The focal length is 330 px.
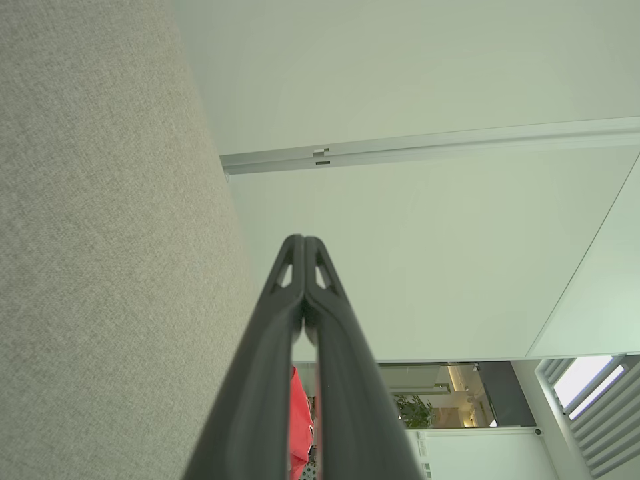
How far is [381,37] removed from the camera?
1.899ft

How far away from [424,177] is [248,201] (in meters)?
0.430

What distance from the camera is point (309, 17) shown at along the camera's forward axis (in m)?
0.552

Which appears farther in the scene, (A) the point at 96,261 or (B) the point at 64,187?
(A) the point at 96,261

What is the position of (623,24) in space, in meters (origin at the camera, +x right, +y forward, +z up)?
(0.542, 0.576, 0.384)

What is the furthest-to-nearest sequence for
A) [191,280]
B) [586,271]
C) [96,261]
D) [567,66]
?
1. [586,271]
2. [567,66]
3. [191,280]
4. [96,261]

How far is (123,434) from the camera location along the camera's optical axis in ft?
0.622

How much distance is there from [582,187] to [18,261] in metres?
1.010

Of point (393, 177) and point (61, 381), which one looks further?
point (393, 177)

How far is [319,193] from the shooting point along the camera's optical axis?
2.629ft

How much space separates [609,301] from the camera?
41.36 inches

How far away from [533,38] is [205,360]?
2.421ft

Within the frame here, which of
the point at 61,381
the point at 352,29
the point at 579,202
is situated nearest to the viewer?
the point at 61,381

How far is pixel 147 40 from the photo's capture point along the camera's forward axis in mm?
219

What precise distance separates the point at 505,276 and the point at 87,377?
3.410 feet

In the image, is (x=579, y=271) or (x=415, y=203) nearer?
(x=415, y=203)

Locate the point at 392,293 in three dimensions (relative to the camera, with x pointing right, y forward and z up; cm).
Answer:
(22.3, 104.6, -16.4)

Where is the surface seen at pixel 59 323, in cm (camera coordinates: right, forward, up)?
(-12.6, 14.5, -4.1)

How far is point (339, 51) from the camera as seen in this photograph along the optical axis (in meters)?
0.590

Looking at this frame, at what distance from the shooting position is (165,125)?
0.240 m

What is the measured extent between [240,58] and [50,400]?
616mm

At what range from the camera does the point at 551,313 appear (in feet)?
3.554

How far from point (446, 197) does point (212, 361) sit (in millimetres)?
683
